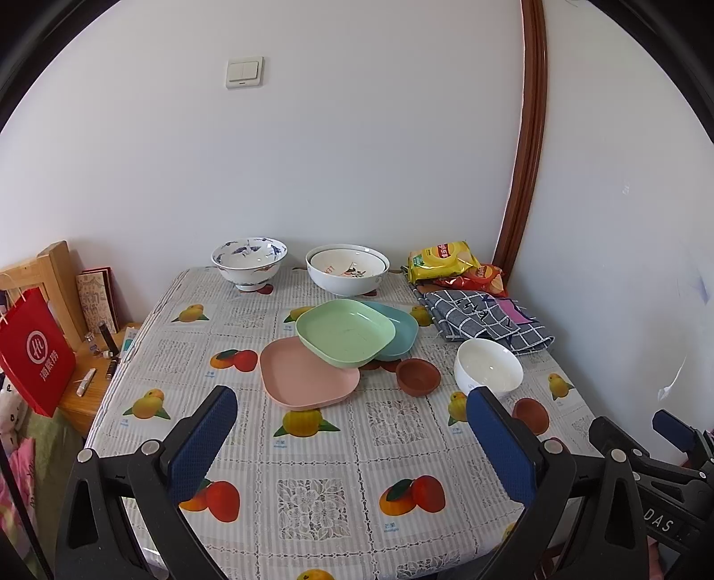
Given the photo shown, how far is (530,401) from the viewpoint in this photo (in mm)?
360

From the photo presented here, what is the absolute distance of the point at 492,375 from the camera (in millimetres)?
419

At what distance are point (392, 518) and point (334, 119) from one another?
2.519 ft

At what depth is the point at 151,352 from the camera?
1.319 ft

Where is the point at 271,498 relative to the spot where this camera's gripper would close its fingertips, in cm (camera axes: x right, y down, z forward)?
(-9.3, 18.0, 12.1)

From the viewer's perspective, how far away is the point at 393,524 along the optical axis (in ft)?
0.785

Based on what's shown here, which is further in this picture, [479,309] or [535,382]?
[479,309]

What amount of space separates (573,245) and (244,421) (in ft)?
2.705

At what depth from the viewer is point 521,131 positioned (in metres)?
0.586

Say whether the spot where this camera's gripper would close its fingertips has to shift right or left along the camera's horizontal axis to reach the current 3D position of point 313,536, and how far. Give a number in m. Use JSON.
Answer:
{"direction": "left", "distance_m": 0.042}

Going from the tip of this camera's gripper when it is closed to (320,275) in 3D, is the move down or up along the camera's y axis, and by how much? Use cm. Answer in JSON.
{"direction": "up", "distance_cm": 10.9}

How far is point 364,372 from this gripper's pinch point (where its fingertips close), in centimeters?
31.5

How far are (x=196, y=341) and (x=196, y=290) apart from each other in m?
0.195

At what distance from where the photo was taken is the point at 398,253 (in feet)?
2.546

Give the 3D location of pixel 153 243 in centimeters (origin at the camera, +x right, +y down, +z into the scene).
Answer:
(-57.1, -19.3, 61.9)

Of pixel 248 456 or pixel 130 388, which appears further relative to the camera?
pixel 130 388

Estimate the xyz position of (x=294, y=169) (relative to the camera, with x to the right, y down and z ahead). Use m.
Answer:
(-0.143, -0.348, 0.604)

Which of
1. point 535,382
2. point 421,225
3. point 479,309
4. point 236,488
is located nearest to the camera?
point 236,488

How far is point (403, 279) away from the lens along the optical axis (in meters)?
0.722

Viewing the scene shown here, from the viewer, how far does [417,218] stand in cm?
72.7

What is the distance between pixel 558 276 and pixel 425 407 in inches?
22.11

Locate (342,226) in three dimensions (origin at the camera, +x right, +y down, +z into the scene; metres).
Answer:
(-0.026, -0.223, 0.709)

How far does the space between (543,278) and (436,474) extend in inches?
25.69

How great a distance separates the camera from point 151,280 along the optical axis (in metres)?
0.676

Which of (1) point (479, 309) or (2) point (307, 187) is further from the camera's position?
(2) point (307, 187)

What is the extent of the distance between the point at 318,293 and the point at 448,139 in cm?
54.0

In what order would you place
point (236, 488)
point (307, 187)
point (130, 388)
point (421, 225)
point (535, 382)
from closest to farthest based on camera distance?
point (236, 488) < point (130, 388) < point (535, 382) < point (307, 187) < point (421, 225)
